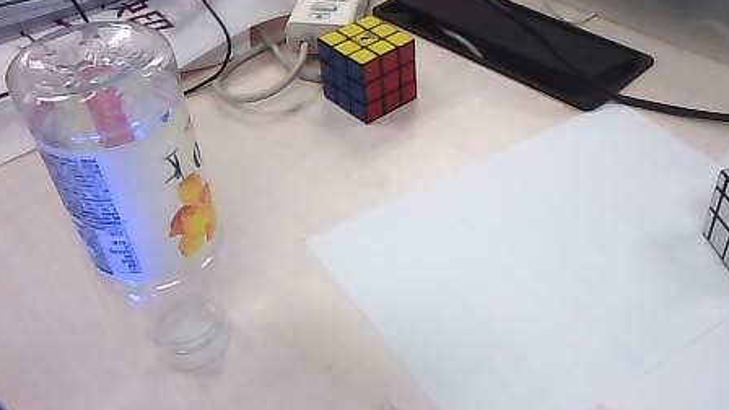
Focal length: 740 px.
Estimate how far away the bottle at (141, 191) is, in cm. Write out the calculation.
True span ~ 6.2 cm
Edges: (73, 225), (200, 163)
Apparent span = sqrt((200 - 73)**2 + (225 - 163)**2) = 141 px
Distance from the camera = focal length * true span / apparent span = 740 * 6.2 / 141 = 32.5 cm
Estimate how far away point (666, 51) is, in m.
0.70
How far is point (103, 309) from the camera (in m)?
0.46
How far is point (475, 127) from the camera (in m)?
0.61
